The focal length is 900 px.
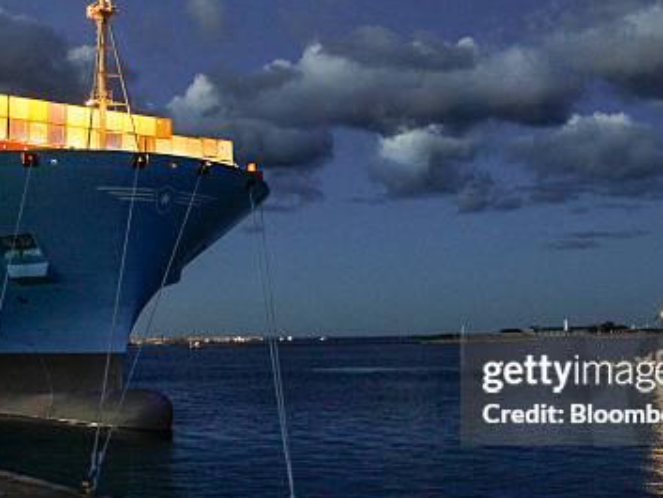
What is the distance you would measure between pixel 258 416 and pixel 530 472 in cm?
3399

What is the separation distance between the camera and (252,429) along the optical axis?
6364 centimetres

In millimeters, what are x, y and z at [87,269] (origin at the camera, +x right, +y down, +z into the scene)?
(-12877, 1099, 48122)

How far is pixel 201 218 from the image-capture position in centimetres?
5097

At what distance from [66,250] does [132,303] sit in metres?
5.23

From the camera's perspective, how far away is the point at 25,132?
58557 mm

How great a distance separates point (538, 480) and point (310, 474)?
426 inches

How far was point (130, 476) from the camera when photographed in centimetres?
4136

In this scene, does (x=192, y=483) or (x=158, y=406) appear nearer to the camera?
(x=192, y=483)

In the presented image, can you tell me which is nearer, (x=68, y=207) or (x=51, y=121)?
(x=68, y=207)

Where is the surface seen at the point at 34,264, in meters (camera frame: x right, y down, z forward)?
(-15.45, 0.79, 47.57)

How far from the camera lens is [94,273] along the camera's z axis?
48.3 m

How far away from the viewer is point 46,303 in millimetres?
49420

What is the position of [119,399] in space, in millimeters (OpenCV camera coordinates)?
(-12578, 8922, 53916)

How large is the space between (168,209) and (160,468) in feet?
43.9

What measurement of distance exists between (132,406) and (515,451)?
2321 cm

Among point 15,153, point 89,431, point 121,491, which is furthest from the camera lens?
point 89,431

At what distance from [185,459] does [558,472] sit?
19229mm

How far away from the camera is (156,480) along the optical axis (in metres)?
40.8

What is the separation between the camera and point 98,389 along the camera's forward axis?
52418 mm

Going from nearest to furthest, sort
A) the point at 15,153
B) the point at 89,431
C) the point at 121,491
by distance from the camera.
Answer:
the point at 121,491 → the point at 15,153 → the point at 89,431

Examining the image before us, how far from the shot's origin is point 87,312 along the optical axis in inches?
1971

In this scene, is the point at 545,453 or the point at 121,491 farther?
the point at 545,453
